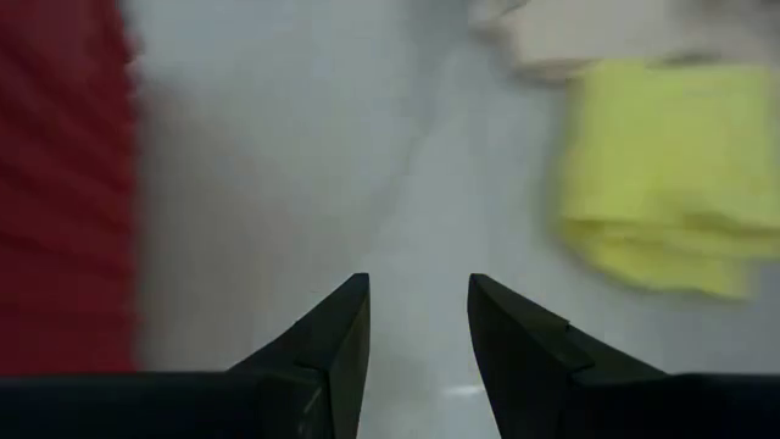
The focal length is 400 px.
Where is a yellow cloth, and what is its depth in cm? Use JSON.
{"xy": [670, 209], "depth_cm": 30.0}
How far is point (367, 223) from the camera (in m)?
0.35
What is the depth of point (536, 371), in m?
0.07
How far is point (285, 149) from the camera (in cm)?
36.3
